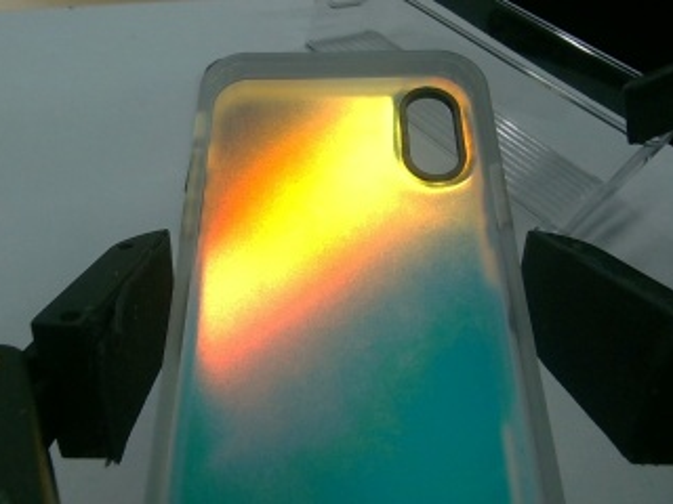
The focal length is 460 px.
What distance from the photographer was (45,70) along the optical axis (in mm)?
260

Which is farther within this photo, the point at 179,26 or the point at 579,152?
the point at 579,152

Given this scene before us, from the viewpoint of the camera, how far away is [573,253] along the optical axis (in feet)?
0.28

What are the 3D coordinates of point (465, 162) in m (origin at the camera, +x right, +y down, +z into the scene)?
(0.026, -0.018, 0.096)

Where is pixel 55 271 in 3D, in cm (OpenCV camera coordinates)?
(-11.6, 0.8, 17.8)

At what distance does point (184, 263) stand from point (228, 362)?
22mm

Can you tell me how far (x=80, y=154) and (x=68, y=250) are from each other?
2.56 inches

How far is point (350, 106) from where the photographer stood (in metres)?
0.10

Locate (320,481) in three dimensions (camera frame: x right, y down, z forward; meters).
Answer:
(-0.003, 0.036, 0.070)

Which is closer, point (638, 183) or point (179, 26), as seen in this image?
point (179, 26)

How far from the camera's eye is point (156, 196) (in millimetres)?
221

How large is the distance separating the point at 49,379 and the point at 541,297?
88 mm

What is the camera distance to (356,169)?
0.316 ft

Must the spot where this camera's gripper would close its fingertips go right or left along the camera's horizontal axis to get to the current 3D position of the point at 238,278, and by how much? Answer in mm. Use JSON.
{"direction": "left", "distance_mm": 19}

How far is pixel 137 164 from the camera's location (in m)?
0.23

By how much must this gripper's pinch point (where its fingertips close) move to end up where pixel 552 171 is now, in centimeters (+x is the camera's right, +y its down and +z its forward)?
(15.3, -6.5, 22.7)

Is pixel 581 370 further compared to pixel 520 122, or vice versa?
pixel 520 122

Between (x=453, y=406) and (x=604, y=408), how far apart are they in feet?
0.09

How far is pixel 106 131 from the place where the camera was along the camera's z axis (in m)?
0.24

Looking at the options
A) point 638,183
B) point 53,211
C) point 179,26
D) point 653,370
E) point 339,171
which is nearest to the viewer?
point 653,370

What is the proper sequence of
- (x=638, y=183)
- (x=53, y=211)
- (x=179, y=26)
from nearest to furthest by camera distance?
1. (x=53, y=211)
2. (x=179, y=26)
3. (x=638, y=183)

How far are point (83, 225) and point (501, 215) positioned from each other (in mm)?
180

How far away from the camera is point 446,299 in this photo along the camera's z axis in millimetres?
84

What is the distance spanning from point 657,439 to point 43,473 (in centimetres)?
8.8

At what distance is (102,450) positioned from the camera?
0.07 metres

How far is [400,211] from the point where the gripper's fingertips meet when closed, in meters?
0.03

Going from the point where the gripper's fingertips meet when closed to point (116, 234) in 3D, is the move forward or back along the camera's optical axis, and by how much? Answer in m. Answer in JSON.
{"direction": "forward", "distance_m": 0.086}
